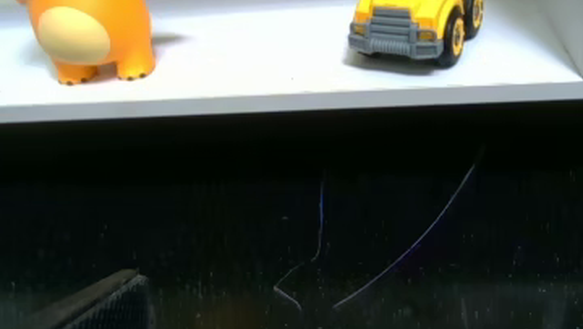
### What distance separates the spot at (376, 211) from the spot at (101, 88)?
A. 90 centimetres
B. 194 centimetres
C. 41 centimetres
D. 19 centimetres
D. 19 centimetres

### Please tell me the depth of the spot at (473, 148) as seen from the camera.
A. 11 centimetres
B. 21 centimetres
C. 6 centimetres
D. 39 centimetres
D. 39 centimetres

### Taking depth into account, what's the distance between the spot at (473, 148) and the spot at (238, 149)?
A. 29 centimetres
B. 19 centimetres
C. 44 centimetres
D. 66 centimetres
B. 19 centimetres

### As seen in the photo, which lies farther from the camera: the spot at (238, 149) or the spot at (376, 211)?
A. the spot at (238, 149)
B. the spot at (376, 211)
A. the spot at (238, 149)

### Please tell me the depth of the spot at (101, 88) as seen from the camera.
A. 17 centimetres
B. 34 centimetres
B. 34 centimetres

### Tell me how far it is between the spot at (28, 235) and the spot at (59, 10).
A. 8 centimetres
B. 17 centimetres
B. 17 centimetres

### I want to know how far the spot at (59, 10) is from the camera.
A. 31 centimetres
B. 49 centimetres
A. 31 centimetres

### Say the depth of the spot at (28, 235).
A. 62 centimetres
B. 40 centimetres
B. 40 centimetres

